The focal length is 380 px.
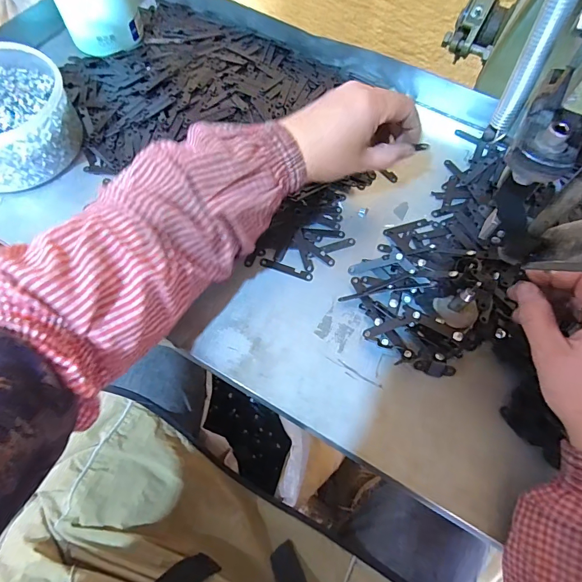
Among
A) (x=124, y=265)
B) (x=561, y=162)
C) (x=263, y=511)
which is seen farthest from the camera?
(x=263, y=511)

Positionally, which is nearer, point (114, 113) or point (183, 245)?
point (183, 245)

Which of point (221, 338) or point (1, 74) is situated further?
point (1, 74)

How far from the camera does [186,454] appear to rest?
46.8 cm

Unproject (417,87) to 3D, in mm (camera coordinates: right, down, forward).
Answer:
(155, -249, 469)

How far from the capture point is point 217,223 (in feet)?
0.897

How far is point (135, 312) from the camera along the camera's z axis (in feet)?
0.826

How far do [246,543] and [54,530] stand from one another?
0.217 m

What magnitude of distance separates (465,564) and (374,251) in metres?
0.374

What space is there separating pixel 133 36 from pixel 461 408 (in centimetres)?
57.0

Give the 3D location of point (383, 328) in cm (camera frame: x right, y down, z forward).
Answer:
(8.2, 3.4, 34.0)

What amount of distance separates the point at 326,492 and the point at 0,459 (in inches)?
37.49

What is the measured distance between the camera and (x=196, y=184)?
266 millimetres

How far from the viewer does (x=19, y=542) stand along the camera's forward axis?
41.7 cm

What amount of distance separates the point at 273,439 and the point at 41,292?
516 millimetres

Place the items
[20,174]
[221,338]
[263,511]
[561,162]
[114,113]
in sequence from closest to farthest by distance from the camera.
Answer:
[561,162], [221,338], [20,174], [114,113], [263,511]

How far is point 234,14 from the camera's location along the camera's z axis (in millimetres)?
521

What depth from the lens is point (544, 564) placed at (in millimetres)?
243

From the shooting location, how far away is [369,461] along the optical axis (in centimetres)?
29.8

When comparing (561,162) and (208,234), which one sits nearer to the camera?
(561,162)

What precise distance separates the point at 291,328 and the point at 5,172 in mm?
324

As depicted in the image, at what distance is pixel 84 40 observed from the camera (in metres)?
0.480

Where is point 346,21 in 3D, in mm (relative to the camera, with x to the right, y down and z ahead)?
(172, -832, 1181)
